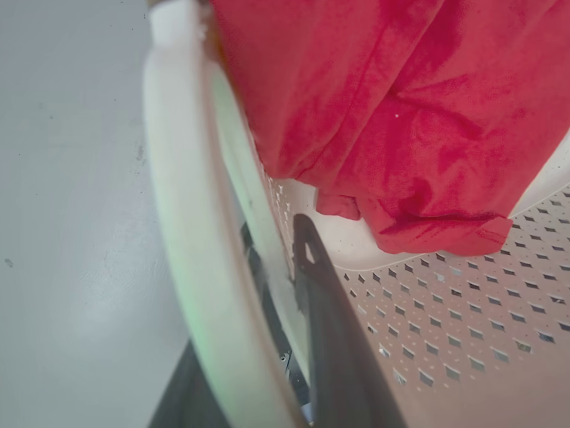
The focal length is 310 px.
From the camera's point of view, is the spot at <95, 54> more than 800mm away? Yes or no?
no
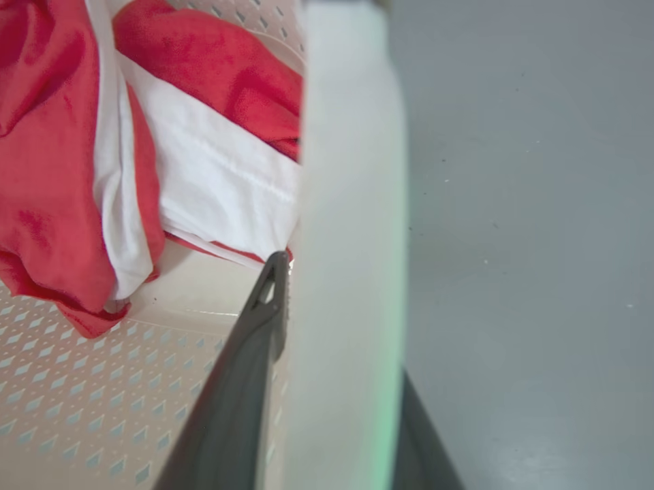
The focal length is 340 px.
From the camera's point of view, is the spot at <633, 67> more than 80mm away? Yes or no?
yes
